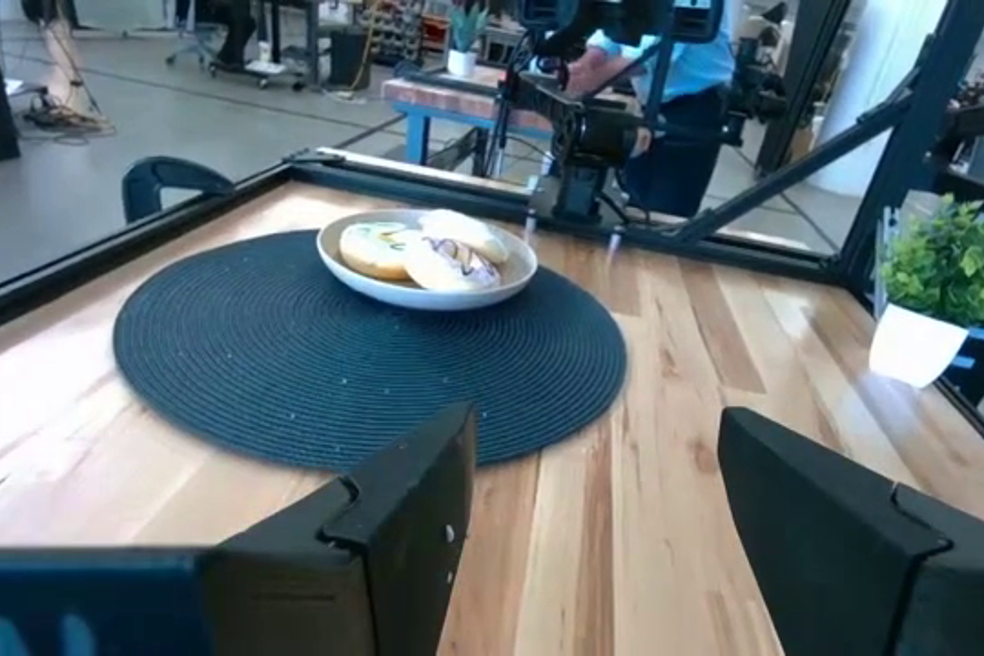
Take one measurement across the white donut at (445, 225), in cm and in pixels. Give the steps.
Actual size ≈ 8.5 cm
Opposite edges: (424, 217), (506, 250)
Size in pixels = √((506 - 424)² + (250 - 217)²) = 88 px
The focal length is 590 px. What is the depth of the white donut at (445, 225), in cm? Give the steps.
Distance from the camera = focal length × actual size / size in pixels = 590 × 8.5 / 88 = 57.0 cm
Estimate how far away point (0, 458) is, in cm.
29.2
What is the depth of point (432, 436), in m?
0.09
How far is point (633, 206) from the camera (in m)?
0.84
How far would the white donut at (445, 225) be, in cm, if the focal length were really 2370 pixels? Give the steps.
Distance from the camera = focal length × actual size / size in pixels = 2370 × 8.5 / 88 = 228.9 cm
